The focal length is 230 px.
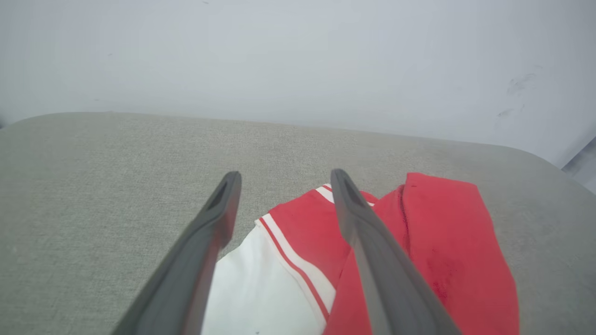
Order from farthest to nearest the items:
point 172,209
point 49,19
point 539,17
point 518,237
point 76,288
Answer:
point 539,17
point 49,19
point 518,237
point 172,209
point 76,288

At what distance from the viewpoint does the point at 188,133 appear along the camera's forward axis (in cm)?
35.3

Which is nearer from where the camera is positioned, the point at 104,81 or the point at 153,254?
the point at 153,254

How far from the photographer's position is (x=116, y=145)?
301mm

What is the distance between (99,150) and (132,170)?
0.068m

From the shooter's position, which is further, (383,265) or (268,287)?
(268,287)

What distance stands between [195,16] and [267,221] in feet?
1.452

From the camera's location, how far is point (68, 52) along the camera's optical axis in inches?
17.81

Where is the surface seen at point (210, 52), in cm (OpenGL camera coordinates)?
(-18.4, 23.2, -48.6)

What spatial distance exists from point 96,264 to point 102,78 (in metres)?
0.493

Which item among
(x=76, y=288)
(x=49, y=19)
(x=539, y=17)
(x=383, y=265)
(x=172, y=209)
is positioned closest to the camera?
(x=383, y=265)

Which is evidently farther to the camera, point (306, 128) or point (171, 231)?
point (306, 128)

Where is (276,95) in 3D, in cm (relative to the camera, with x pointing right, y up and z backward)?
(-4.8, 15.8, -56.1)

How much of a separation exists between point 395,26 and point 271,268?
54.8 centimetres

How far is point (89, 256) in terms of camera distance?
0.597 feet

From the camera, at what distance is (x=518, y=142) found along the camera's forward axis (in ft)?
2.476

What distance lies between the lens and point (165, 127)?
0.360m

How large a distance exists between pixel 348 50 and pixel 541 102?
26.03 inches

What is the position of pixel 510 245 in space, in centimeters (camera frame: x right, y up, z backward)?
(25.7, -10.4, -25.9)

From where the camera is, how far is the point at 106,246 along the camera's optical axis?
191mm

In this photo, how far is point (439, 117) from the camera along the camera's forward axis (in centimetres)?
65.4

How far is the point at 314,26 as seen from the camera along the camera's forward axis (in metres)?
0.478

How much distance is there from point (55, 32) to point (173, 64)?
234mm
